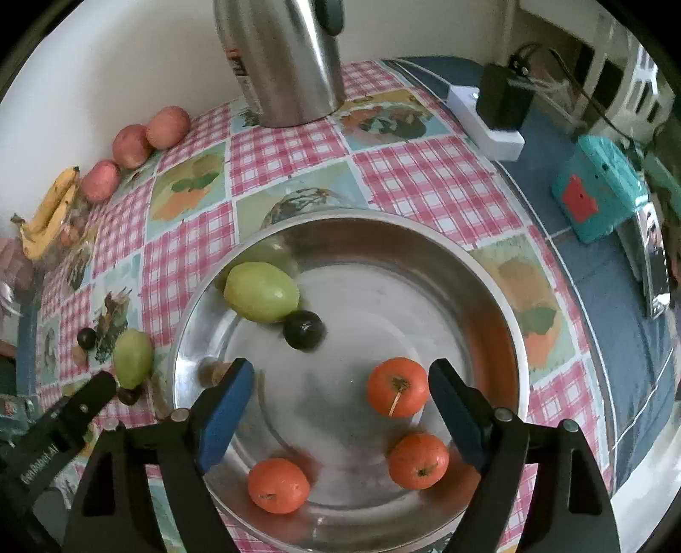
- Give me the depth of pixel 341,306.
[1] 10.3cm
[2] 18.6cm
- [2]
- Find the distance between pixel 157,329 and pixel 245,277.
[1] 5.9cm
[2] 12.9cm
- [2]
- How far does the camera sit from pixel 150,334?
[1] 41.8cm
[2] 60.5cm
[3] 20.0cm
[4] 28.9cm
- [3]
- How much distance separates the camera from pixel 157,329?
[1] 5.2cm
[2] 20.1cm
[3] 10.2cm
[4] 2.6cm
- [2]
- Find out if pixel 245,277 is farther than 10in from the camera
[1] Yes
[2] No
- [2]
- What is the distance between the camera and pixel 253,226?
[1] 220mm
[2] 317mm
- [1]
